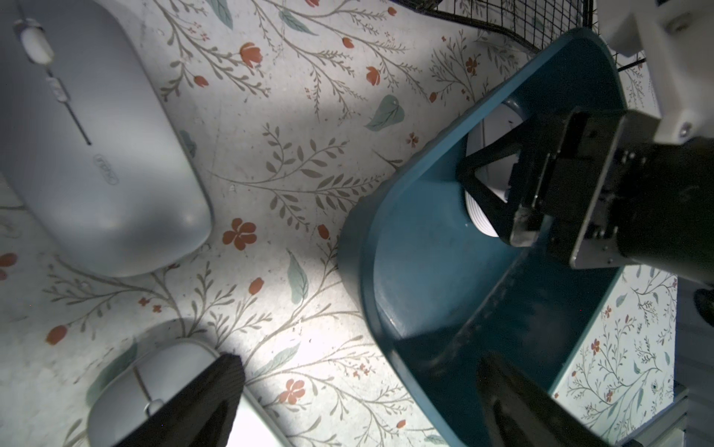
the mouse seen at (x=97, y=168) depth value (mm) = 96
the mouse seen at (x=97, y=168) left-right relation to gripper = left
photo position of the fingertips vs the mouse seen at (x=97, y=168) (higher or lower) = lower
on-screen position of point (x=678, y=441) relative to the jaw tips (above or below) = below
